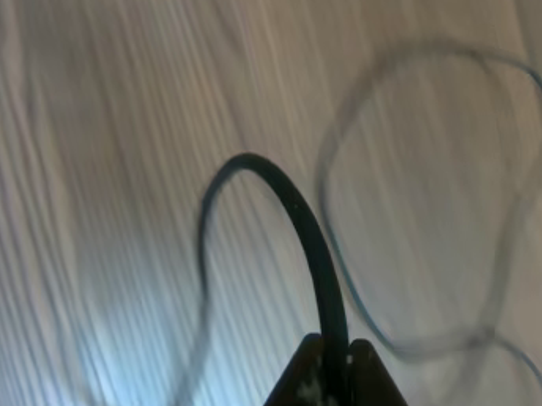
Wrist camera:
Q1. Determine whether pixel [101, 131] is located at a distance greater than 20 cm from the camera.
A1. Yes.

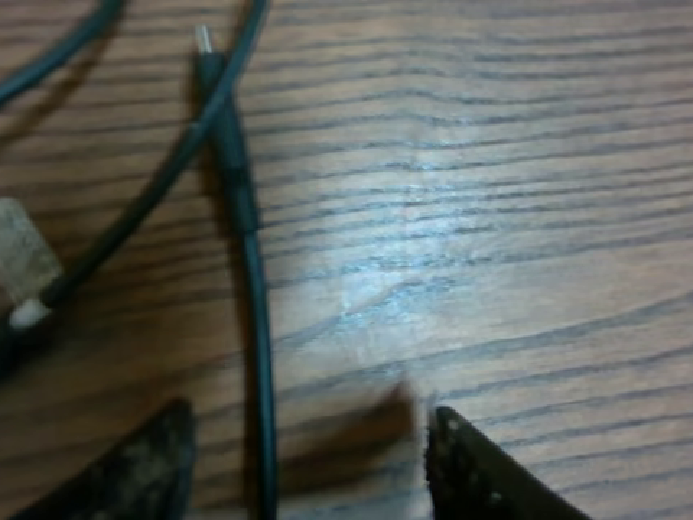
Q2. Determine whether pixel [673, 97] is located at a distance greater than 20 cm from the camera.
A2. No.

